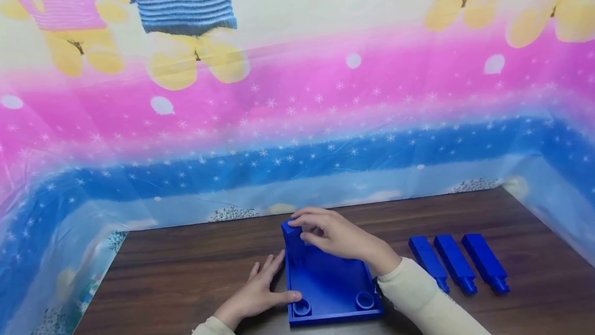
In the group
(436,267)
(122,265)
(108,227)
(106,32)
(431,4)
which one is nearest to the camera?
(106,32)

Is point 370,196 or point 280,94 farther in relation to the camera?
point 370,196

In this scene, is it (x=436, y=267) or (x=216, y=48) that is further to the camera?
(x=436, y=267)

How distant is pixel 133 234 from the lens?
2.202ft

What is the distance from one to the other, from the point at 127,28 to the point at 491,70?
65.1 cm

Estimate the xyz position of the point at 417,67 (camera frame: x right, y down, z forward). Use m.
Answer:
(0.227, -0.210, 0.508)

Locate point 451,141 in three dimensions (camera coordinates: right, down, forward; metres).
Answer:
(0.350, -0.065, 0.611)

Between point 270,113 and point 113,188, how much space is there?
0.407 metres

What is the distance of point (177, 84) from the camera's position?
461 mm

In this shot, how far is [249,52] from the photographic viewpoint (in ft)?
1.493

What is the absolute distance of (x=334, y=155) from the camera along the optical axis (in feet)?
1.979

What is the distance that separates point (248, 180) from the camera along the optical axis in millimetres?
617

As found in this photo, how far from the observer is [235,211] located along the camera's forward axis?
66.5cm

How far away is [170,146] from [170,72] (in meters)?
0.165

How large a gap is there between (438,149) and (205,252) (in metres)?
0.601

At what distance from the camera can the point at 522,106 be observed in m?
0.590

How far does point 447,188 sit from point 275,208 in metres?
0.452

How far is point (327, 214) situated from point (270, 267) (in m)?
0.173

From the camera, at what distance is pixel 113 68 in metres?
0.427

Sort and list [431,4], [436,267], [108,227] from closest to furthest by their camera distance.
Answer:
[431,4], [436,267], [108,227]

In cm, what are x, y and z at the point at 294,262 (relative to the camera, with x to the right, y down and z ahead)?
(-0.7, 22.2, 55.5)

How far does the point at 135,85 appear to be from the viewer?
451mm
